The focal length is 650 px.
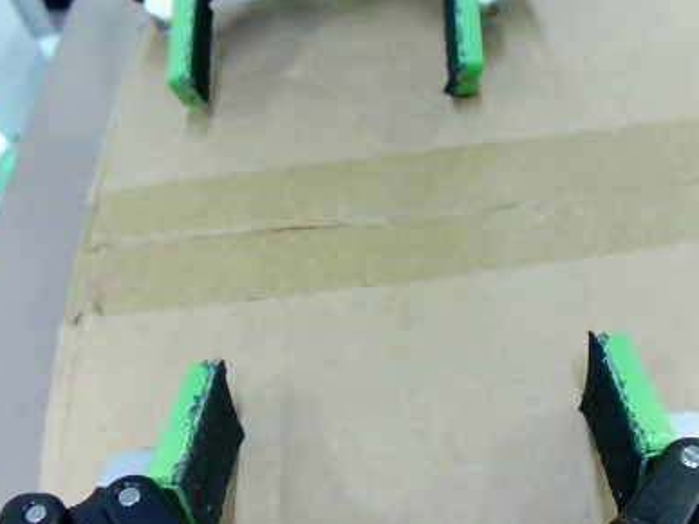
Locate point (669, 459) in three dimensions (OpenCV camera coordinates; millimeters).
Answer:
(50, 32, 94)

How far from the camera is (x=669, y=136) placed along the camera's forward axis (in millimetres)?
194

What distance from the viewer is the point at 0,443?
11.12 inches

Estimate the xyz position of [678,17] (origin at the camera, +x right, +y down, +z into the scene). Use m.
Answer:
(0.130, -0.095, 0.225)

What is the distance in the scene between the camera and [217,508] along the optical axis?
128 mm

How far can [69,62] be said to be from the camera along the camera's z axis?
43.4 centimetres

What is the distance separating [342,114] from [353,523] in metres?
0.132

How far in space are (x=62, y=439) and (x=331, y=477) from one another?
0.075m

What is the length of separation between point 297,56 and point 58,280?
0.185 meters

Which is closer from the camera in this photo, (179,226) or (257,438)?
(257,438)

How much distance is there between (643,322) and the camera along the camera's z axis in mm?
159

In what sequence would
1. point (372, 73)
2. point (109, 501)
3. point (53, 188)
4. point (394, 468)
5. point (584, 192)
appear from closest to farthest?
point (109, 501) → point (394, 468) → point (584, 192) → point (372, 73) → point (53, 188)

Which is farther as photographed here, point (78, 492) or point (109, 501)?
point (78, 492)

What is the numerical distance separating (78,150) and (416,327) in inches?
11.57

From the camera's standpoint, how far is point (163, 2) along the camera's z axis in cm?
21.1

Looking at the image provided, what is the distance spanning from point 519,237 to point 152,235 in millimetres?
111

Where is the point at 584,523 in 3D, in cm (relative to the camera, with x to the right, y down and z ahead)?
(5.2, 6.0, 13.5)

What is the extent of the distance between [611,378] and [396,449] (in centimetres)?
5.4

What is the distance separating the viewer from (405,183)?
198 millimetres

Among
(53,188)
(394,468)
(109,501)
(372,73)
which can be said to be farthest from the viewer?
(53,188)

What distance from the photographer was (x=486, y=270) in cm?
17.7

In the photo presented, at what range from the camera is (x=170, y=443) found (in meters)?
0.116

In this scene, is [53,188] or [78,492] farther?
[53,188]
